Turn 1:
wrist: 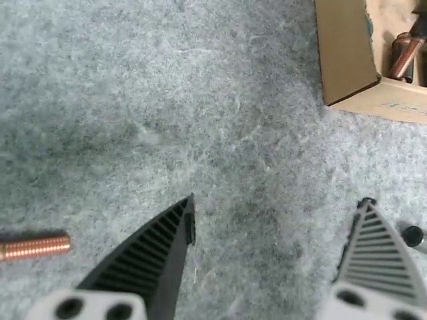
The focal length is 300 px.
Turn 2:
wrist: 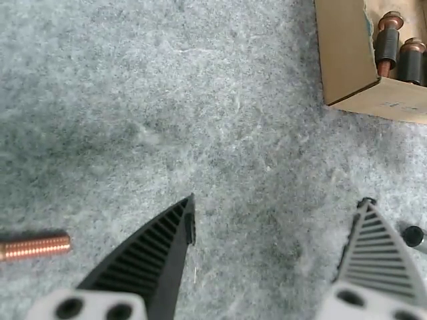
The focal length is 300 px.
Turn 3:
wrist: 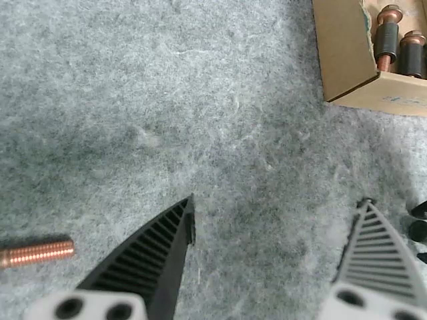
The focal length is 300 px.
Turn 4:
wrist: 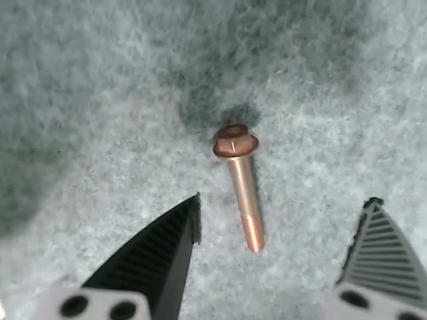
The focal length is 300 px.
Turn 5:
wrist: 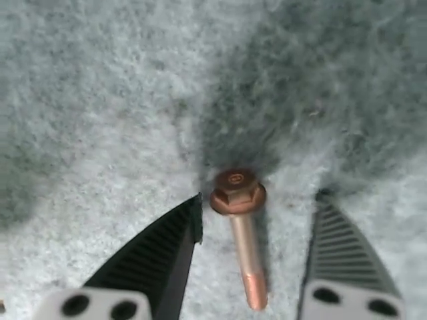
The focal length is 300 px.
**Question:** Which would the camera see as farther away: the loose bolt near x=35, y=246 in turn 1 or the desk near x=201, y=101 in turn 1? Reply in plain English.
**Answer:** In terms of distance to the camera, between the loose bolt near x=35, y=246 in turn 1 and the desk near x=201, y=101 in turn 1 the larger belongs to the desk.

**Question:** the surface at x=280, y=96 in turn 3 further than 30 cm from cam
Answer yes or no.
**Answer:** no

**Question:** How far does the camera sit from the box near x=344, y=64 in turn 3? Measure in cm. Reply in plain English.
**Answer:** The range from the camera to the box near x=344, y=64 in turn 3 is 22.7 cm.

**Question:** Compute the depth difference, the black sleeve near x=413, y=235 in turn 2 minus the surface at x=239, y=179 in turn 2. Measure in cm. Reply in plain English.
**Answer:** Depth-wise, the black sleeve near x=413, y=235 in turn 2 exceeds the surface at x=239, y=179 in turn 2 by 4.3 cm.

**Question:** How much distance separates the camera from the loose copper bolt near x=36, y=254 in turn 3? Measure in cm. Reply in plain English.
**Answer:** The distance from the camera to the loose copper bolt near x=36, y=254 in turn 3 comes out to 14.4 cm.

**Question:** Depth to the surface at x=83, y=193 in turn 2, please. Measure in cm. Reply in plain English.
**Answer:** The estimated depth of the surface at x=83, y=193 in turn 2 from the camera is 16.2 cm.

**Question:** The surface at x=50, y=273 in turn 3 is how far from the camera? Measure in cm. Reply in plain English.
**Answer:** By my estimate, the surface at x=50, y=273 in turn 3 is 15.0 cm from the camera.

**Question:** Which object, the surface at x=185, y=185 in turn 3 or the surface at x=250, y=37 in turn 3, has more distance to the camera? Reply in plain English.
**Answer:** Of the surface at x=185, y=185 in turn 3 and the surface at x=250, y=37 in turn 3, the one sitting further away is the surface at x=250, y=37 in turn 3.

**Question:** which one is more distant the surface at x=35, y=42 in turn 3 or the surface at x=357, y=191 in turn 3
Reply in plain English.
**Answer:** Checking the surface at x=35, y=42 in turn 3 against the surface at x=357, y=191 in turn 3, the farther from the camera turns out to be the surface at x=357, y=191 in turn 3.

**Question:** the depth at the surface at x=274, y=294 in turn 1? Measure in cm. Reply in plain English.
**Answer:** The distance between the lens and the surface at x=274, y=294 in turn 1 is 19.2 cm.

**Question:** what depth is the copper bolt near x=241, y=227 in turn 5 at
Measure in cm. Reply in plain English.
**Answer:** From where the picture was taken, the copper bolt near x=241, y=227 in turn 5 is about 11.3 cm away.

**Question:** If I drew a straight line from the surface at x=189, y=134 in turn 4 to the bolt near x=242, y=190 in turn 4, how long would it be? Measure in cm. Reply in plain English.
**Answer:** From the surface at x=189, y=134 in turn 4 to the bolt near x=242, y=190 in turn 4 it is 3.7 cm.

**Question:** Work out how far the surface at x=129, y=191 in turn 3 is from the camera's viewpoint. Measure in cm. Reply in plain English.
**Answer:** The z-distance from the camera to the surface at x=129, y=191 in turn 3 is 17.3 cm.

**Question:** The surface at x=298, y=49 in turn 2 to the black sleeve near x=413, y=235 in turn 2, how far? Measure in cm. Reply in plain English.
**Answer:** In the real scene, the surface at x=298, y=49 in turn 2 and the black sleeve near x=413, y=235 in turn 2 are separated by 17.8 cm, point to point.

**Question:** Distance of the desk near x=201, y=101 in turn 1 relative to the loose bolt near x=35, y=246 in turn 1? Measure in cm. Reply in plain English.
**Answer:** The loose bolt near x=35, y=246 in turn 1 and the desk near x=201, y=101 in turn 1 sit about 12.6 cm from each other.

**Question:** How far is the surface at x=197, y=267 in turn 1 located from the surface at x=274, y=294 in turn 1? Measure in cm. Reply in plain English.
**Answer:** The surface at x=197, y=267 in turn 1 and the surface at x=274, y=294 in turn 1 sit about 5.5 cm from each other.

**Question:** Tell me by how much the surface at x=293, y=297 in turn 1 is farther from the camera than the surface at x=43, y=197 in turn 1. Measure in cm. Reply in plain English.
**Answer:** From the viewpoint, the surface at x=293, y=297 in turn 1 is farther than the surface at x=43, y=197 in turn 1 by approximately 4.3 cm.

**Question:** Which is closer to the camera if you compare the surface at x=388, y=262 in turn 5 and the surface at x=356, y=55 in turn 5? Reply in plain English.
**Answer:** Weighing the surface at x=388, y=262 in turn 5 against the surface at x=356, y=55 in turn 5 for camera distance, the nearer is the surface at x=356, y=55 in turn 5.

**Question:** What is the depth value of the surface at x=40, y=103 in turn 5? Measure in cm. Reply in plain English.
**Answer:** The camera sees the surface at x=40, y=103 in turn 5 at a depth of 10.6 cm.

